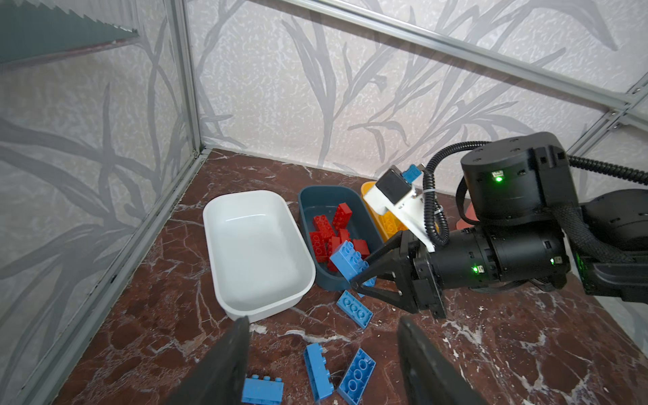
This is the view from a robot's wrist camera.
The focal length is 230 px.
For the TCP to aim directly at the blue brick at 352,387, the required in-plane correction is 0.047 metres right and 0.296 metres down.
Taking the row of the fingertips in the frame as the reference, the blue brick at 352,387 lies below it.
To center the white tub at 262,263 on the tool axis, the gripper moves 0.117 metres left and 0.220 metres down.
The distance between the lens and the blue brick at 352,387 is 0.339 metres.
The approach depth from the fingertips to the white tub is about 0.294 metres.
